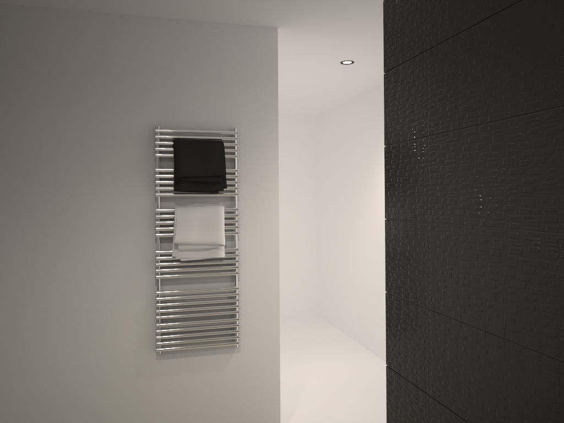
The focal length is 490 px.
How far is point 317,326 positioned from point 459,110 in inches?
180

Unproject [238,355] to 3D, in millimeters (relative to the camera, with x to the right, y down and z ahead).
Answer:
(-260, 951, 2901)

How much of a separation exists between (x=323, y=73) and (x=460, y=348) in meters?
3.04

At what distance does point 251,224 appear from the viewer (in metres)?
2.93

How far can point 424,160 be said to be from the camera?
161 cm

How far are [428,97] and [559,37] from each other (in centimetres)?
52

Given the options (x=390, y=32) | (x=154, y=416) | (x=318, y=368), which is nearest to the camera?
(x=390, y=32)

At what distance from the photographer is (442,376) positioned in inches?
59.6

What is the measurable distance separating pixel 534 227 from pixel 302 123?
513 cm

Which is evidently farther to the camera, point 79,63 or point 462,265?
point 79,63

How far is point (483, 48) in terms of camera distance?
1320mm

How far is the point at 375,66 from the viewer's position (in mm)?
3893

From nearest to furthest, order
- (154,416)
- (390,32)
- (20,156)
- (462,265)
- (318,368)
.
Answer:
(462,265)
(390,32)
(20,156)
(154,416)
(318,368)

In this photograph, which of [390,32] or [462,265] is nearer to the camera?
[462,265]

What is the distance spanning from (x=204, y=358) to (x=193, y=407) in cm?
28

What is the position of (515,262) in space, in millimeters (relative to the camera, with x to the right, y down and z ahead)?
(578, 167, 1211)

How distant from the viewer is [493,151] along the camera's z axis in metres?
1.28

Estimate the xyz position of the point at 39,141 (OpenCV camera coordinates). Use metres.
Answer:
(-1.30, -0.29, 2.63)

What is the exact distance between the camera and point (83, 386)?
2675 millimetres

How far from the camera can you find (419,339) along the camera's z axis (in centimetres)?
164

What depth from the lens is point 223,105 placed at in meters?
2.89

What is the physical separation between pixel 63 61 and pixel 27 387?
1759mm

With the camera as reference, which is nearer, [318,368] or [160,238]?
[160,238]
